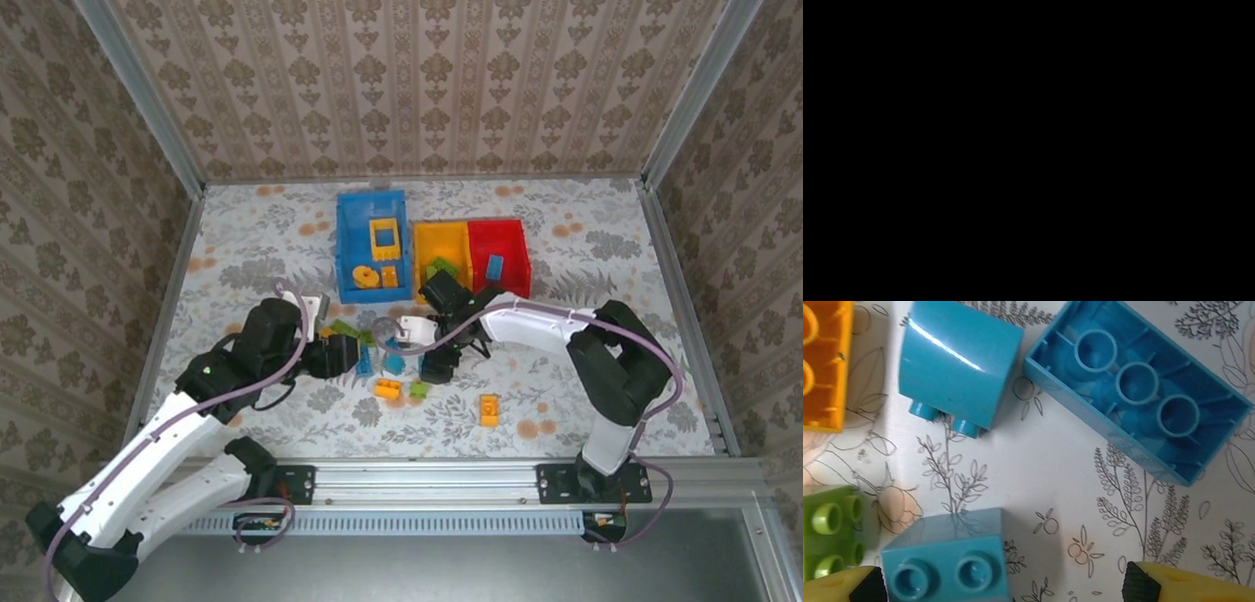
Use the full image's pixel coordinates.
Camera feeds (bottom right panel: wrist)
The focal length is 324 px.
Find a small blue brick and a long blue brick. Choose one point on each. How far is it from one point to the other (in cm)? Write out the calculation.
Small blue brick: at (953, 589), depth ≈ 8.2 cm
Long blue brick: at (1138, 383), depth ≈ 10.1 cm
Offset in the image plane ≈ 8.0 cm
Depth offset = 10.1 − 8.2 = 1.9 cm
Straight-line distance = √(offset in the image plane² + depth offset²) = √(8.0² + 1.9²) = 8.2 cm
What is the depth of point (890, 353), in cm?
11.9
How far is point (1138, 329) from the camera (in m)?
0.097
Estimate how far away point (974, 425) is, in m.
0.108
